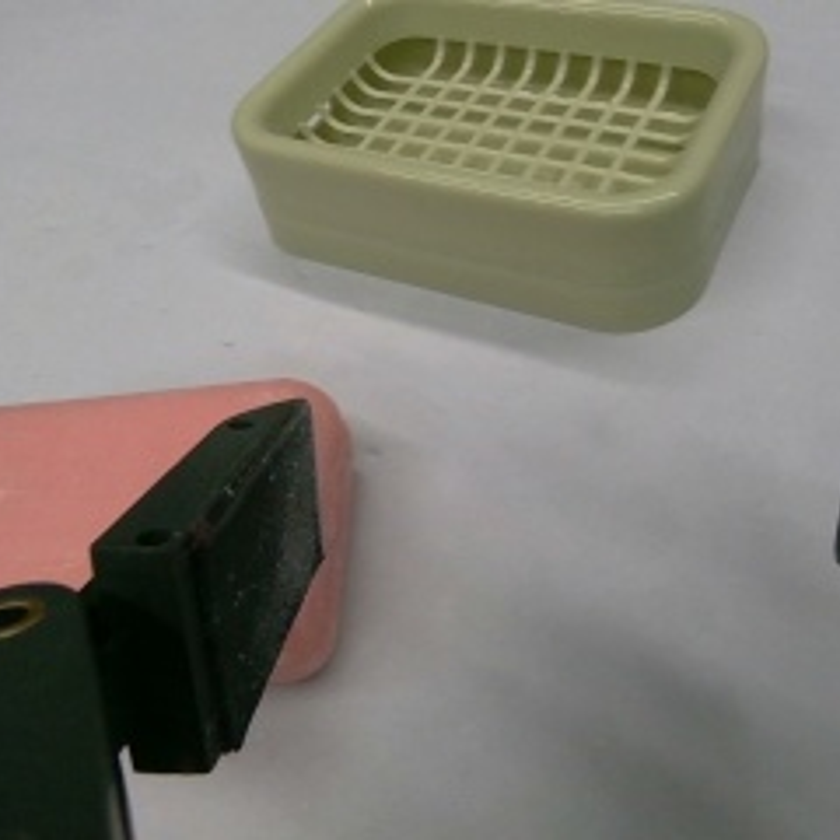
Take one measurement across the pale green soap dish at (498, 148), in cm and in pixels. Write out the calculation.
Actual span ≈ 12.7 cm
Edges: (235, 117), (746, 181)
Apparent span = √((746 - 235)² + (181 - 117)²) = 515 px
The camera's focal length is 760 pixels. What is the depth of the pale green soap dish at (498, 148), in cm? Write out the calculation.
Depth = focal length × actual span / apparent span = 760 × 12.7 / 515 = 18.7 cm
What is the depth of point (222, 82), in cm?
26.7
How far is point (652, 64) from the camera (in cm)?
20.1
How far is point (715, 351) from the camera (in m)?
0.17
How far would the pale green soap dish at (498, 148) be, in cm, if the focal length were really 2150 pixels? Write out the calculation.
Depth = focal length × actual span / apparent span = 2150 × 12.7 / 515 = 53.0 cm
